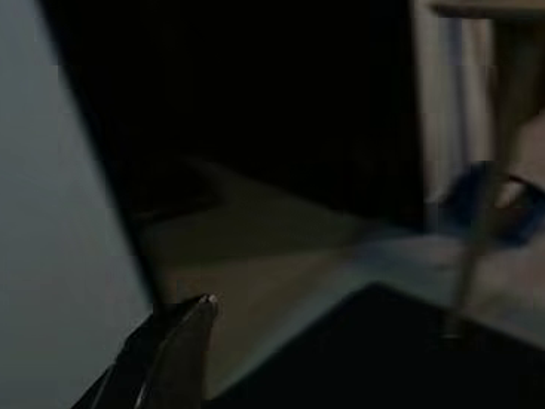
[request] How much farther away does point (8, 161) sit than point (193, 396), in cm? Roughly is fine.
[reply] 83
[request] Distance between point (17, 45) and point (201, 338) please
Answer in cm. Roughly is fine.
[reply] 91
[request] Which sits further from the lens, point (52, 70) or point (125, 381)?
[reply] point (52, 70)
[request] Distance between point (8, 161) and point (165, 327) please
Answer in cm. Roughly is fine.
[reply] 92
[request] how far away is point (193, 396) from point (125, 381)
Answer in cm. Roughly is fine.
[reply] 2
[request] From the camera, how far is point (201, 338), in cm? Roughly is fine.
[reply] 10
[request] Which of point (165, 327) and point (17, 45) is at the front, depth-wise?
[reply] point (165, 327)
